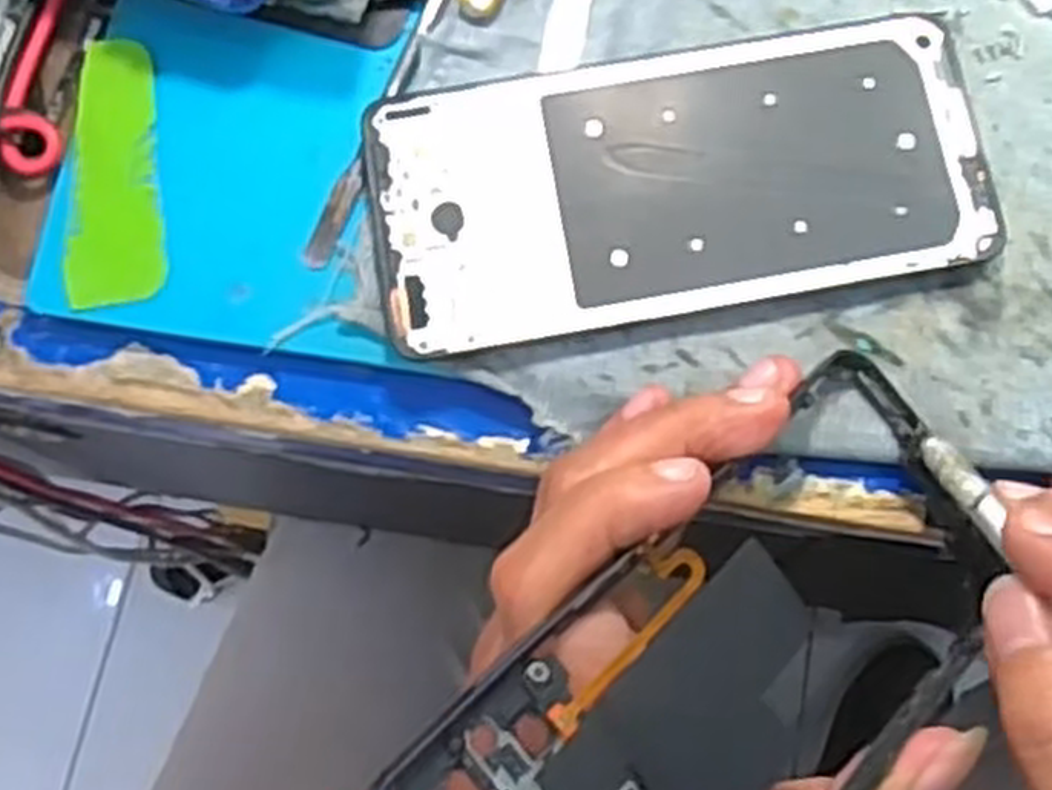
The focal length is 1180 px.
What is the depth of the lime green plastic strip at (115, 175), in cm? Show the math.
Edge pixels: (96, 40), (116, 308)
True span ≈ 7.0 cm
Span in the image = sqrt((116 - 96)^2 + (308 - 40)^2) = 269 px
Depth = focal length * true span / span in the image = 1180 * 7.0 / 269 = 30.7 cm
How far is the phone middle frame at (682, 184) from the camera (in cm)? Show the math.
Edge pixels: (371, 234), (977, 134)
True span ≈ 16.0 cm
Span in the image = sqrt((977 - 371)^2 + (234 - 134)^2) = 614 px
Depth = focal length * true span / span in the image = 1180 * 16.0 / 614 = 30.7 cm
